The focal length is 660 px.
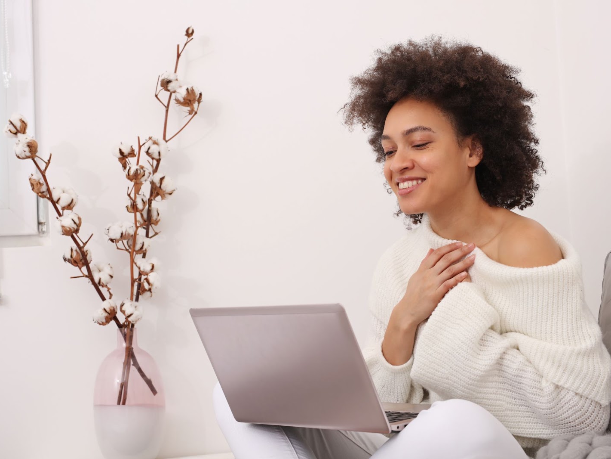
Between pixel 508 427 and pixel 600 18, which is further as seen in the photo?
pixel 600 18

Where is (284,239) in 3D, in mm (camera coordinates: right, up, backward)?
(-67, -31, -2115)

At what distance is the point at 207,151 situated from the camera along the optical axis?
2087mm

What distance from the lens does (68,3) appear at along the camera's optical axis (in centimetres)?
202

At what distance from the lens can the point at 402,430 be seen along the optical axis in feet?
3.42

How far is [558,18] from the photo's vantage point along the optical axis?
2.27m

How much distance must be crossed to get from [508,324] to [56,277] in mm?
1308

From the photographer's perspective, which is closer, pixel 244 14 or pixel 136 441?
pixel 136 441

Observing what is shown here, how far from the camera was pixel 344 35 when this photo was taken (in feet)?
7.21

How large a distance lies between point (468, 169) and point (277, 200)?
79cm

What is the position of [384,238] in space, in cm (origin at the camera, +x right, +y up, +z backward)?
(26, -3, -218)

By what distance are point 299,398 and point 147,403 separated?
0.89m

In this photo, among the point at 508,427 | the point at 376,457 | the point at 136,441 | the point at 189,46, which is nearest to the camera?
the point at 376,457

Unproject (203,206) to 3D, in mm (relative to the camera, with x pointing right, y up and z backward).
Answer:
(-320, 71, -2072)

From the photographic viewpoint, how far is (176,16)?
2.09 meters

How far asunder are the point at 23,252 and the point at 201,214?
0.53 meters

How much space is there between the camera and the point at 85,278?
1967 mm

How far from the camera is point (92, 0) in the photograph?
80.4 inches

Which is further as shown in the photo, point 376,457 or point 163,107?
point 163,107

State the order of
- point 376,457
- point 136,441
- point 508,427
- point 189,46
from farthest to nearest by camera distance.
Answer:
point 189,46, point 136,441, point 508,427, point 376,457

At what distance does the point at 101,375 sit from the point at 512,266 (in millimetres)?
1125

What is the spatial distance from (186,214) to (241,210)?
0.56 ft

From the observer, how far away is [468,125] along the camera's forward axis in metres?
1.46
